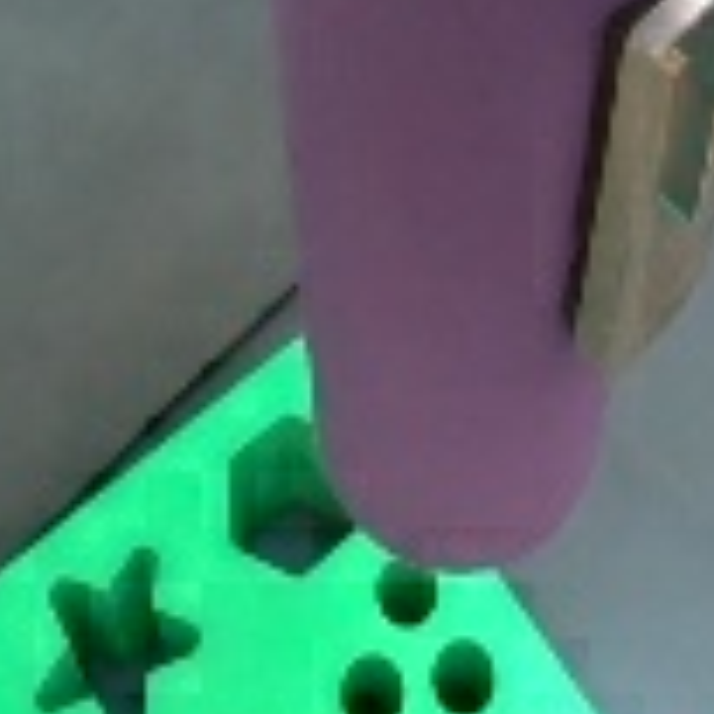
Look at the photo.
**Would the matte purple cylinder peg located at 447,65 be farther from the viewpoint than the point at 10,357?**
no

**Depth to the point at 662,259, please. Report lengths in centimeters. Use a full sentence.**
From the viewpoint of this photo, the point at 662,259 is 12.4 centimeters away.

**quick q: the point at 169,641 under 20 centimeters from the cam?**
no

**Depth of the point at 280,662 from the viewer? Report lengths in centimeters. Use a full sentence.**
The distance between the lens and the point at 280,662 is 37.8 centimeters.

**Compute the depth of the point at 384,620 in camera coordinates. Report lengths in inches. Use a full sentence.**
In this image, the depth of the point at 384,620 is roughly 15.2 inches.

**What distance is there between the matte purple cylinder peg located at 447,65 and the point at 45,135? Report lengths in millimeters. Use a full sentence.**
distance from the matte purple cylinder peg located at 447,65 to the point at 45,135 is roughly 367 millimeters

